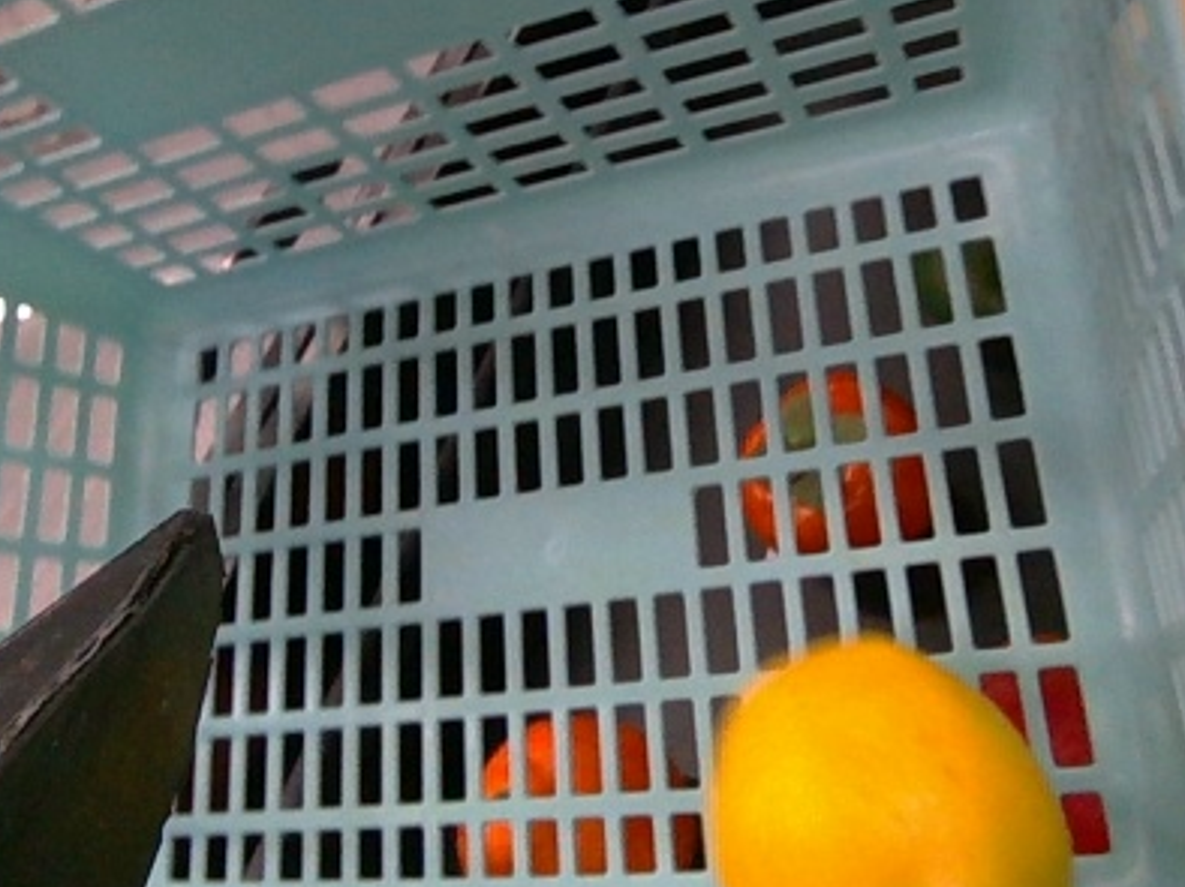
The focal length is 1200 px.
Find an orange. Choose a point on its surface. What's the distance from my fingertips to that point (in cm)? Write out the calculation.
Where the fingertips would meet: at (723, 560), depth ~ 10.0 cm
Orange: at (885, 819), depth ~ 23.1 cm
Ahead = object depth - fingertip depth = 23.1 - 10.0 = 13.1 cm
Right of the fingertips ~ 4.2 cm
Down from the fingertips ~ 8.0 cm
Distance = sqrt(ahead**2 + right**2 + down**2) = sqrt(13.1**2 + 4.2**2 + 8.0**2) = 15.9 cm
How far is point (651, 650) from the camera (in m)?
0.333
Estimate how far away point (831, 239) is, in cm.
36.1
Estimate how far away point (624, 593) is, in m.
0.346
